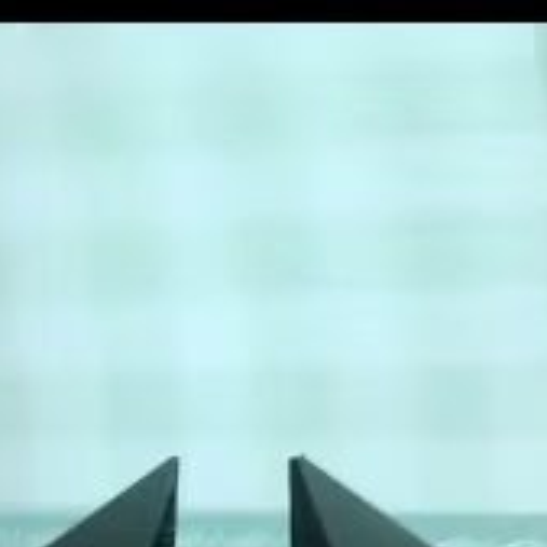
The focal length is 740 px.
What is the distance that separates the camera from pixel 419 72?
382mm

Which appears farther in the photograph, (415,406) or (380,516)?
(415,406)

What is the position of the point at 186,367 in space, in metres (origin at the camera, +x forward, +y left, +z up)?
(0.376, 0.045, -0.048)

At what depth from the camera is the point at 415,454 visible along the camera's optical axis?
0.382 m

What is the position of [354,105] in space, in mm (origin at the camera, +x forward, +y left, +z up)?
(381, -40, 83)

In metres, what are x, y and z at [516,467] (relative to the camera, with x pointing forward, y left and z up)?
(0.386, -0.126, -0.101)

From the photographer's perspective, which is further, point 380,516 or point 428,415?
point 428,415

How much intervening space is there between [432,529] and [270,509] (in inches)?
3.37

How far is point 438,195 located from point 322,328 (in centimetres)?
8.9

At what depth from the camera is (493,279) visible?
387 mm

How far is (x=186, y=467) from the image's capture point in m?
0.377

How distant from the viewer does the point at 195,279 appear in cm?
37.7

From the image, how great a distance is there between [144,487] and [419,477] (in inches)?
9.78

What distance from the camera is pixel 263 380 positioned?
0.378 metres

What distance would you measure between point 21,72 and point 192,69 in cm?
8.7

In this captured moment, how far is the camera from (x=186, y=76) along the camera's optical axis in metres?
0.384

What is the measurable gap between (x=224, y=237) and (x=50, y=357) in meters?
0.109

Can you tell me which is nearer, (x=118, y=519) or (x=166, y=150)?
(x=118, y=519)

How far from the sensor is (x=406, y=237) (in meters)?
0.384

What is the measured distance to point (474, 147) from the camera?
386 mm

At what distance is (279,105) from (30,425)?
0.677 ft
